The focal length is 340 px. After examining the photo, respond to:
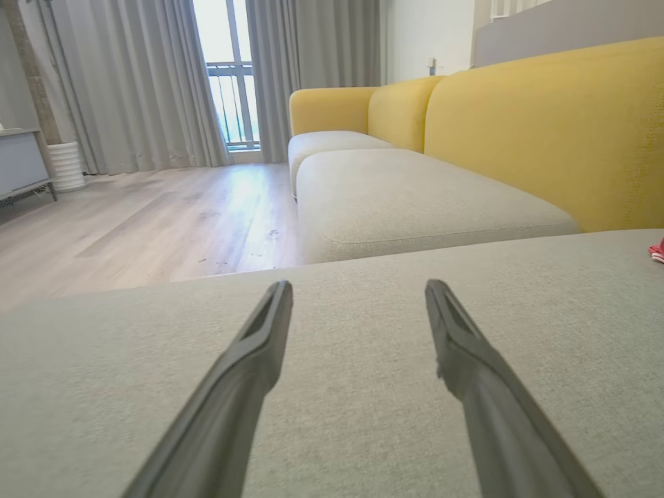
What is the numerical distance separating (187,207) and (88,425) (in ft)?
6.793

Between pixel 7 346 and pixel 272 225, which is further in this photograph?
pixel 272 225

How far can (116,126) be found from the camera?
10.859 ft

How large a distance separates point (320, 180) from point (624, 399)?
887mm

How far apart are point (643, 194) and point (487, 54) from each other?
1227 mm

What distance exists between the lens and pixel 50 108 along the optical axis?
265.0 centimetres

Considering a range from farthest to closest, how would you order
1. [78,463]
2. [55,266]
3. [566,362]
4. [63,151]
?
[63,151] → [55,266] → [566,362] → [78,463]

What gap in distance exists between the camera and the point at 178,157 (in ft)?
11.434

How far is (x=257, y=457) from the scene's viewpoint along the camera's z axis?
0.180 m

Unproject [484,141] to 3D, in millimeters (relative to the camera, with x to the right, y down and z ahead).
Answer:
(494, -350, 1071)

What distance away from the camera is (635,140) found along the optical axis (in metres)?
0.581

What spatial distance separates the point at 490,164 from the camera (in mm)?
1042

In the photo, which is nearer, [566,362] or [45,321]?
[566,362]

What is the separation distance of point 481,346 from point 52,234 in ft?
7.292

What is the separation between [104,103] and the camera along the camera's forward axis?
322.6 centimetres

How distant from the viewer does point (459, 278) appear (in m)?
0.344

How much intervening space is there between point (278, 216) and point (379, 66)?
2.305 m

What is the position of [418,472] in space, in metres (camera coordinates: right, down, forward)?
(0.045, 0.116, 0.165)

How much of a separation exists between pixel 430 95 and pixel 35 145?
2543mm

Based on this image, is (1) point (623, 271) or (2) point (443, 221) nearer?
(1) point (623, 271)

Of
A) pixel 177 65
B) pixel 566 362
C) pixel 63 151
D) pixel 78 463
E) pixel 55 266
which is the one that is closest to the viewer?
pixel 78 463

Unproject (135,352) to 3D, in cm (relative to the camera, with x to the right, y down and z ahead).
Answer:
(-15.6, 8.3, 27.4)

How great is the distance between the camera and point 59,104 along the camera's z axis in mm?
3023
